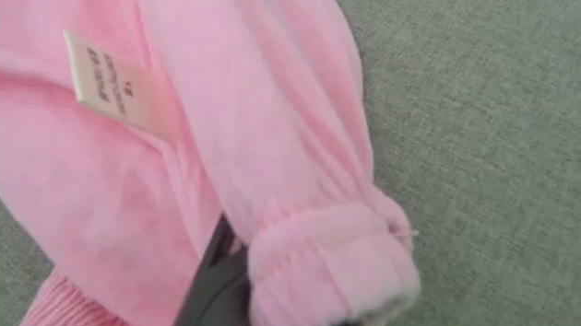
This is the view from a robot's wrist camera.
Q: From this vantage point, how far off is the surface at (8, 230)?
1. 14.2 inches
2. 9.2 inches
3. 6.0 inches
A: 3
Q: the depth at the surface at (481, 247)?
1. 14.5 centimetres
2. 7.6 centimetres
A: 1
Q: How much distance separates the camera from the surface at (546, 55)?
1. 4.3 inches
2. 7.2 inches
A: 2
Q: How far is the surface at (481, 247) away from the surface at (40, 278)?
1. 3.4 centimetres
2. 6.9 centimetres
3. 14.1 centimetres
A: 3
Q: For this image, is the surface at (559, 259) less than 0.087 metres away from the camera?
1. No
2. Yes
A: 1
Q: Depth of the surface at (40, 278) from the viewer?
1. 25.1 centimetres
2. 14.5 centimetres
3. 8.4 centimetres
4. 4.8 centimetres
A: 2
